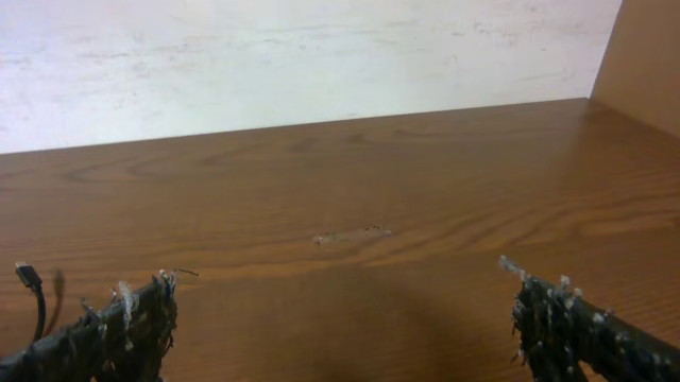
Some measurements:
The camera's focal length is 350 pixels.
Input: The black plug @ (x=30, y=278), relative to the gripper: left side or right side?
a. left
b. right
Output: a. left
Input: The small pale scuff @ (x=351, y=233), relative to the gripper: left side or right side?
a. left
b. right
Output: b. right
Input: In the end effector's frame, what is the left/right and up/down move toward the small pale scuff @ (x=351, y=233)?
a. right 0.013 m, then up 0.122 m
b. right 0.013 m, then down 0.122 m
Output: b. right 0.013 m, then down 0.122 m
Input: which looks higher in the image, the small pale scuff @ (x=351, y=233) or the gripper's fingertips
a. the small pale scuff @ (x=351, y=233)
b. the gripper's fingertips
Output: a. the small pale scuff @ (x=351, y=233)
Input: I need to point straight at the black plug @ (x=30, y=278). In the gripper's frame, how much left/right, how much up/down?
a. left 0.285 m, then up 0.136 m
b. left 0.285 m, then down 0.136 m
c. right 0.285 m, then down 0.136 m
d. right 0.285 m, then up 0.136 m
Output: b. left 0.285 m, then down 0.136 m
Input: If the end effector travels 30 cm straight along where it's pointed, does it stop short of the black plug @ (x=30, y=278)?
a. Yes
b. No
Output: b. No
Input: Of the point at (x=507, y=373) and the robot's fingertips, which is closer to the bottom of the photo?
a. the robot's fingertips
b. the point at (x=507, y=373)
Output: b. the point at (x=507, y=373)
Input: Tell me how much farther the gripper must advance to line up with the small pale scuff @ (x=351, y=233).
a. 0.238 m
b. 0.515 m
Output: a. 0.238 m
